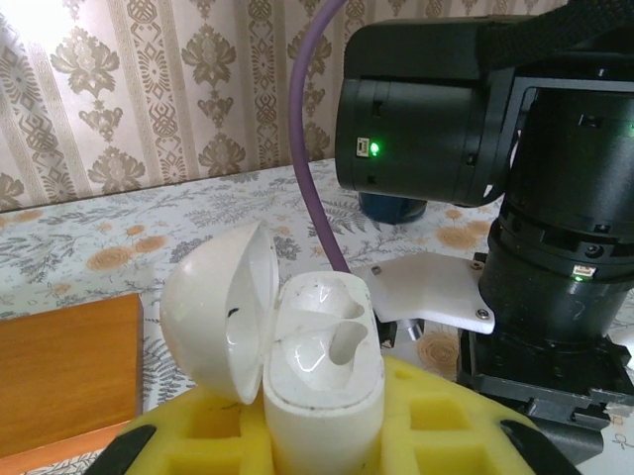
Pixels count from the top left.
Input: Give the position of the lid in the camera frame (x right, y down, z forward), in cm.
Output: (-1.6, 0.9, 6.0)
